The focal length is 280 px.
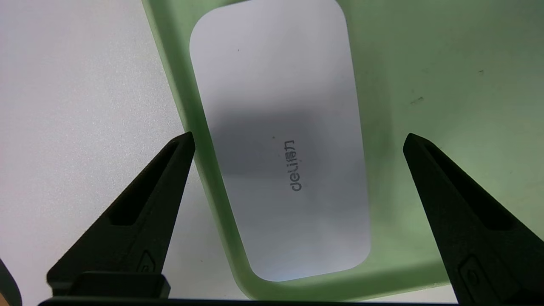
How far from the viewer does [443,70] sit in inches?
5.45

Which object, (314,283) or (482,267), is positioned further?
(314,283)

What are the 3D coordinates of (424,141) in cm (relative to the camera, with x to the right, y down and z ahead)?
(6.4, -0.7, 11.8)

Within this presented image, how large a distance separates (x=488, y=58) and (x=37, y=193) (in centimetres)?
24.8

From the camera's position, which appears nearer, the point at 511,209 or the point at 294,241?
the point at 294,241

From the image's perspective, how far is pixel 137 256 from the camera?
2.92 inches

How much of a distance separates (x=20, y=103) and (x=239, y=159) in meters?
0.114

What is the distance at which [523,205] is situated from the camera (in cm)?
16.5

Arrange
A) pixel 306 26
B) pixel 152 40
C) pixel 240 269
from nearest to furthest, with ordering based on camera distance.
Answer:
pixel 306 26 → pixel 152 40 → pixel 240 269

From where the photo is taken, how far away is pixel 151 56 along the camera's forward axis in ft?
0.429

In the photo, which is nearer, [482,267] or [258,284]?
[482,267]

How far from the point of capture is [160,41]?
0.119m

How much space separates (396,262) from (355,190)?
0.267ft

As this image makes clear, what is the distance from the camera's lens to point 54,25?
4.90 inches

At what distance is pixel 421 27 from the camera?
0.432 feet

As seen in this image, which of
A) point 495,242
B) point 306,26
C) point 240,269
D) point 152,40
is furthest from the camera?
point 240,269

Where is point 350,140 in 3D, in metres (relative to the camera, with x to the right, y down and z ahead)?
(0.032, -0.007, 0.117)

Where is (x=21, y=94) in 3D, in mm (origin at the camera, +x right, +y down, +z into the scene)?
(-123, -30, 133)

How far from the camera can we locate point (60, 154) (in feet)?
0.471

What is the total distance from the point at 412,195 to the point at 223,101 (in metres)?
0.119

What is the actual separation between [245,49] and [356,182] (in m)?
0.073

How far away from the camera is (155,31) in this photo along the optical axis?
0.118 metres

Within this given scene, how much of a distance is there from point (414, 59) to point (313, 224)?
3.74 inches
